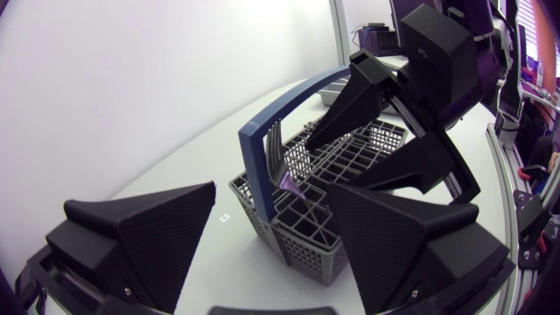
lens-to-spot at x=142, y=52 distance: 469 mm
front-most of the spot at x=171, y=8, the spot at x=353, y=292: the spot at x=353, y=292
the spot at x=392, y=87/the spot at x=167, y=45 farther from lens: the spot at x=167, y=45
